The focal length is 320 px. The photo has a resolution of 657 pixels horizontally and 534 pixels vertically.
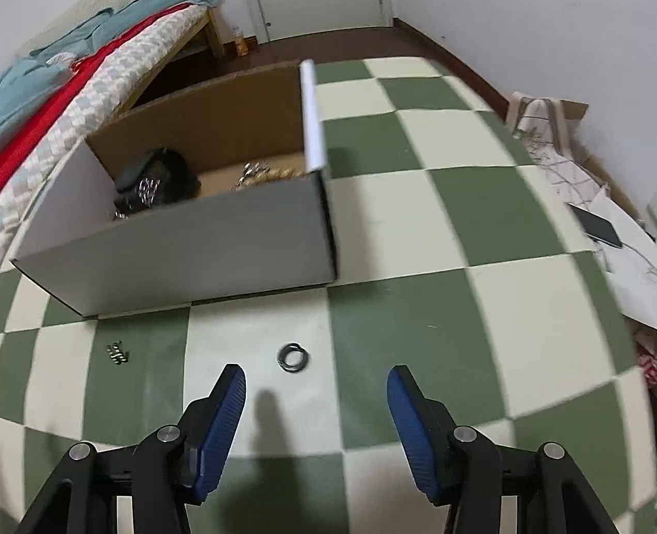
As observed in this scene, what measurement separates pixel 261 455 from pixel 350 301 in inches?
3.22

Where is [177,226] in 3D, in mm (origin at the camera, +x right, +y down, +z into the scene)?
(-57, -16, 112)

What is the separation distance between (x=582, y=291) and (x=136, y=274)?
23.6 cm

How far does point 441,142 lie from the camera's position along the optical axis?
21.3 cm

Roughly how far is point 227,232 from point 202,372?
7.0 centimetres

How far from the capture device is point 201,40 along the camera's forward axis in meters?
1.60

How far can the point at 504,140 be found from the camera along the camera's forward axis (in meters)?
0.21

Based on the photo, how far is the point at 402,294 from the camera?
150mm

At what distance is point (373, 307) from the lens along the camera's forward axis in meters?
0.15

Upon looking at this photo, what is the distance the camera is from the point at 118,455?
5.8 centimetres

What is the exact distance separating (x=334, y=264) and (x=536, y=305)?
106 mm

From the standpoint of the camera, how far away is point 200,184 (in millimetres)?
212

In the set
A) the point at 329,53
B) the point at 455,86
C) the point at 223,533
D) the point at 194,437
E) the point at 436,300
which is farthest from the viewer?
the point at 329,53

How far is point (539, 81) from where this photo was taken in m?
0.69

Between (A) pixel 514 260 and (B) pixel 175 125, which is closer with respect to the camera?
(A) pixel 514 260

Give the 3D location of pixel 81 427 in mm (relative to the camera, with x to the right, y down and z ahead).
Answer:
(-141, 89, 123)

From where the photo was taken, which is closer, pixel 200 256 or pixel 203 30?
pixel 200 256
